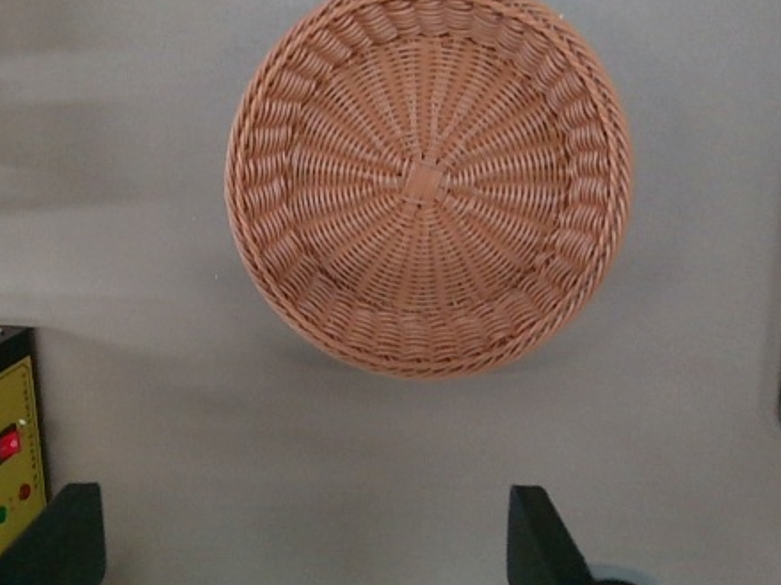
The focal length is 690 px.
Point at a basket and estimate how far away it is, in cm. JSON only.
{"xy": [431, 148], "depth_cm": 53.3}
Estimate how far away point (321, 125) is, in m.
0.539
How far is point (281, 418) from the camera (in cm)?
61.3
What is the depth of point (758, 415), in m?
0.568
